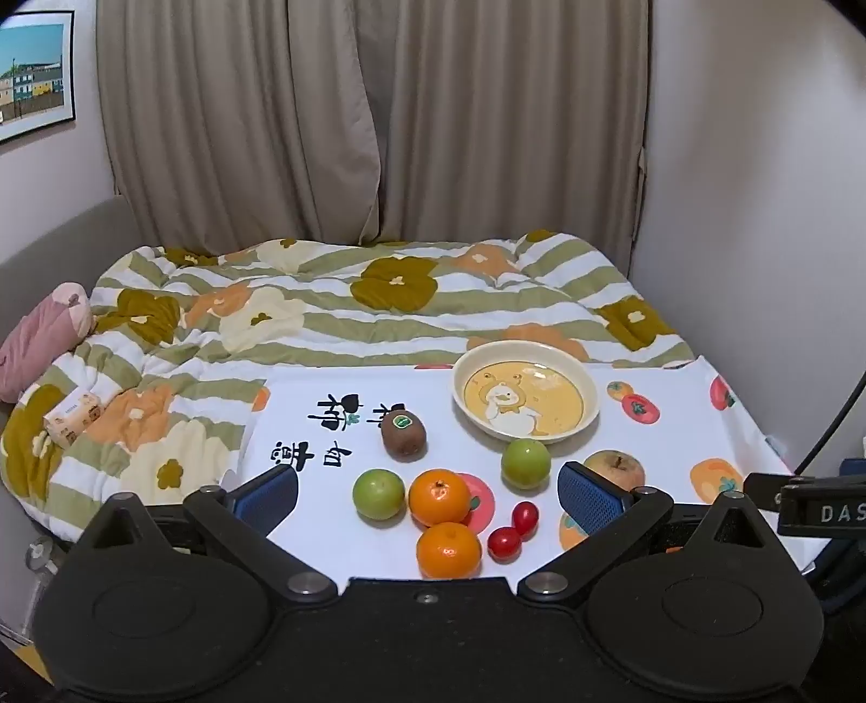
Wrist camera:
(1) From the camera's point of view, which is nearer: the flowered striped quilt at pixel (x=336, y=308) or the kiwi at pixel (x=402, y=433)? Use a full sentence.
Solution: In this photo, of the flowered striped quilt at pixel (x=336, y=308) and the kiwi at pixel (x=402, y=433), the one closer to the camera is the kiwi.
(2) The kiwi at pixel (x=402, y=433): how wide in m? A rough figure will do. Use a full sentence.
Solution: The kiwi at pixel (x=402, y=433) is roughly 0.05 meters across.
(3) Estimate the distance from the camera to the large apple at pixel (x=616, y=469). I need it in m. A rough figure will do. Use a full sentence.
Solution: The picture puts the large apple at pixel (x=616, y=469) at a depth of 0.37 meters.
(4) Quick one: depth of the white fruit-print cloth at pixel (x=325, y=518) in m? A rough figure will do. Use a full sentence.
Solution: The camera sees the white fruit-print cloth at pixel (x=325, y=518) at a depth of 0.40 meters.
